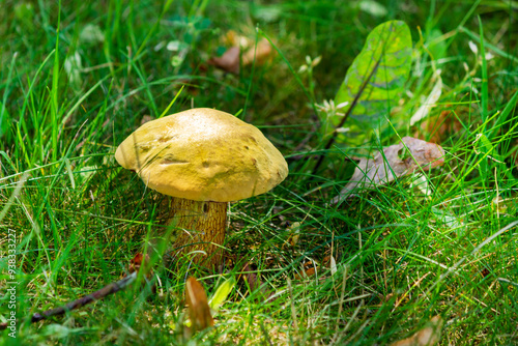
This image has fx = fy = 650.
camera range gap the large green leaf at <374, 81> over the mushroom stem at <198, 229>: 9.1 centimetres
camera range gap the dry brown leaf at <393, 165> over pixel <124, 156>: 6.1 centimetres
camera range gap pixel <245, 29> over pixel <44, 196>: 27.1 centimetres
depth to the mushroom: 34.9 centimetres
